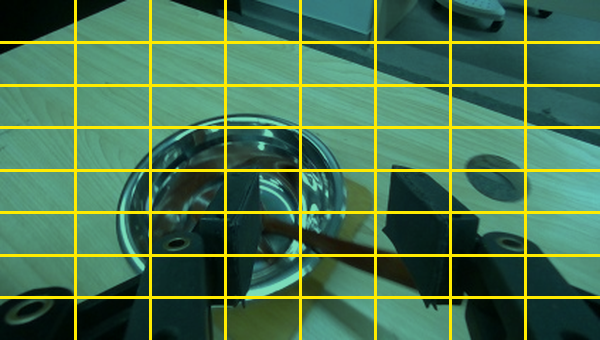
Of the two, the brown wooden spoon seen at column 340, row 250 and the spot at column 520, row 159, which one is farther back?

spot at column 520, row 159

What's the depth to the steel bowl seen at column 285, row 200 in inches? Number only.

8.9

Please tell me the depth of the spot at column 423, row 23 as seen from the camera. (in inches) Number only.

63.3

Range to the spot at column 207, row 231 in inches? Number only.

2.8

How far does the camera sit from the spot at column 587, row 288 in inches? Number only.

7.7

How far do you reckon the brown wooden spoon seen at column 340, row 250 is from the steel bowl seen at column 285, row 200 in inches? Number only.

3.4

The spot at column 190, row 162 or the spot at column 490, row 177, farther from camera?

spot at column 490, row 177

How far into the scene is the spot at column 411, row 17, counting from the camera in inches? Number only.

65.1

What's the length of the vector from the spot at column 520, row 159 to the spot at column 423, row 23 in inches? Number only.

63.6

